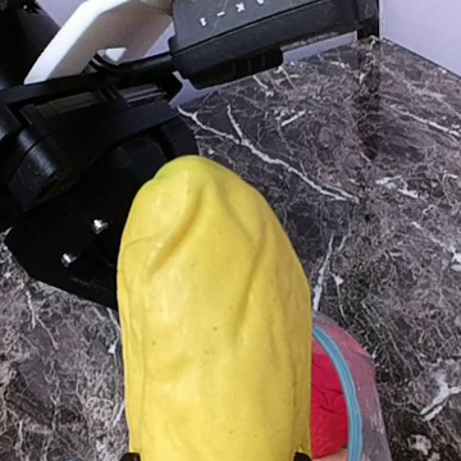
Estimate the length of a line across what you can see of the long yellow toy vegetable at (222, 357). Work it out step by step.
True size: about 3.9 cm
Opposite edges: (124, 357), (310, 357)
Apparent size = 310 - 124 = 186 px
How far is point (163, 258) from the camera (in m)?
0.079
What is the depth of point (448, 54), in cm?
54.3
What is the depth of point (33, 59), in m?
0.125
